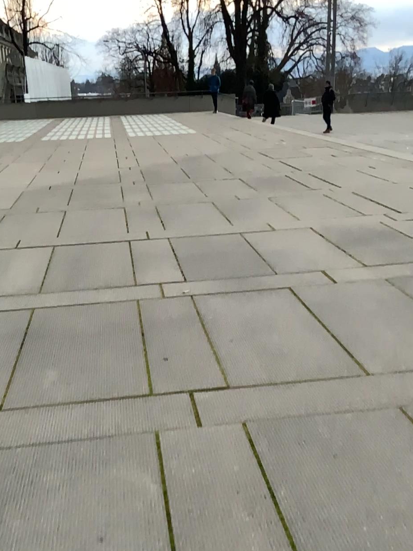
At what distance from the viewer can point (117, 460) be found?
293 centimetres

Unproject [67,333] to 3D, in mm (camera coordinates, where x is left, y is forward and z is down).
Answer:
(883, 4469, 371)

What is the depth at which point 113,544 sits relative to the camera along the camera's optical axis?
2.39 m

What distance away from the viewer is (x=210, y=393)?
3552mm

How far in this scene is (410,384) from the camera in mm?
3566

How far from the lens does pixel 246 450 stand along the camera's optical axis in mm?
2967

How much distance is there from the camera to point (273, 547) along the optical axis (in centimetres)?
233

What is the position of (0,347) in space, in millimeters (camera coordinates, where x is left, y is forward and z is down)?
(1257, 4302, 439)

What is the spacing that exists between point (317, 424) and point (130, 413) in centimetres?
89

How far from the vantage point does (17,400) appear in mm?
3564

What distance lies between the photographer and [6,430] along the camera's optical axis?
10.7 ft

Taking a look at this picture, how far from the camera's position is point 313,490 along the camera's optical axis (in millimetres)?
2643

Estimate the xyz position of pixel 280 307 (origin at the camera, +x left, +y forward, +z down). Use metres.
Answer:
(-0.51, 4.85, 0.22)
